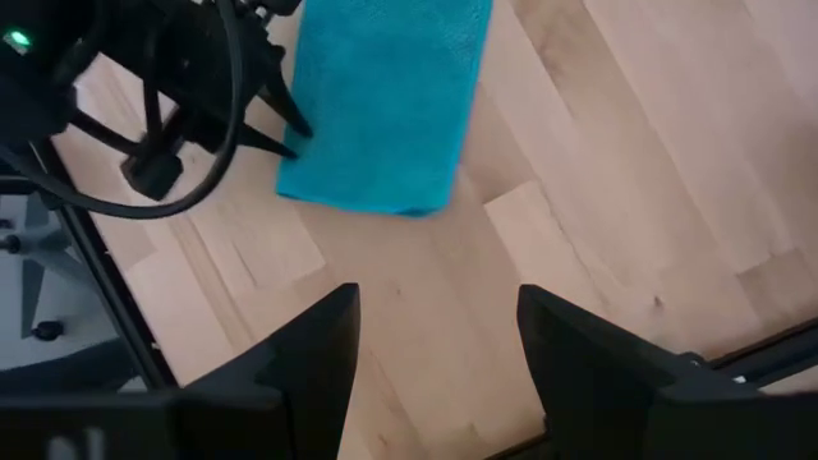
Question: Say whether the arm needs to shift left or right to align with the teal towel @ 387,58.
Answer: left

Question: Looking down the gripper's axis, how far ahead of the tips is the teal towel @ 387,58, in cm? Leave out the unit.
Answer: 27.2

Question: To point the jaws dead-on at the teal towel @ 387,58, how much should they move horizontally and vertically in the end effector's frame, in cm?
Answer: left 2.9, then up 6.9

